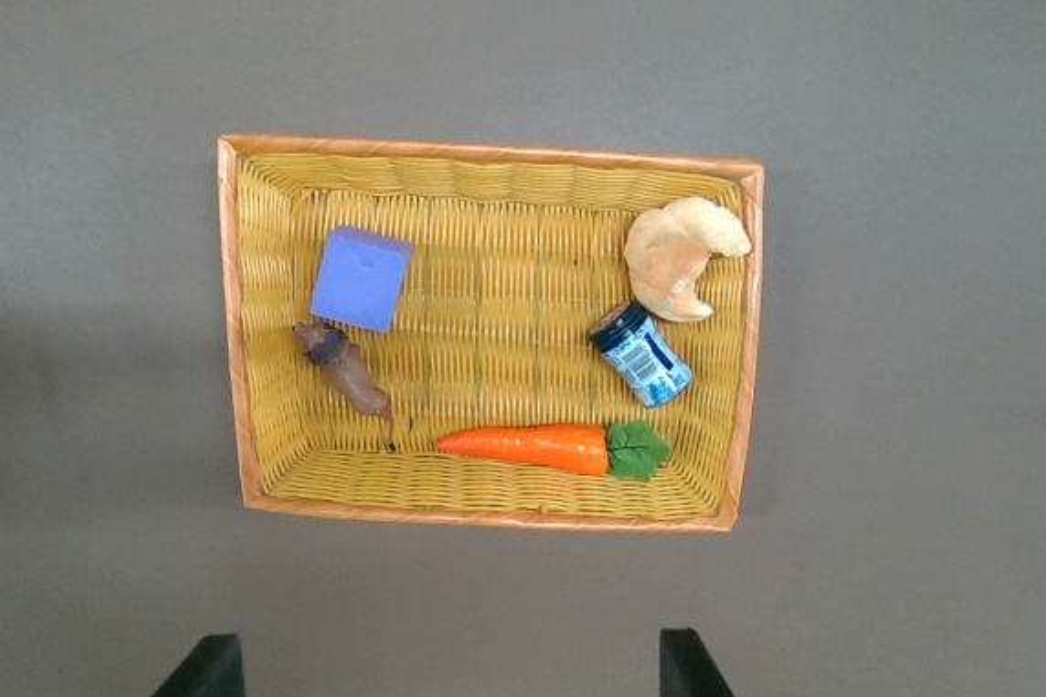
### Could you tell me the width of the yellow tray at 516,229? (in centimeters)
28.2

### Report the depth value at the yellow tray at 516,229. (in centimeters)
57.2

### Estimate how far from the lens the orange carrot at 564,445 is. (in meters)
0.583

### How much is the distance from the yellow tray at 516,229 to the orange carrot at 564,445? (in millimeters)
180

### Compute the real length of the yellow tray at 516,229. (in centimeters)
39.7

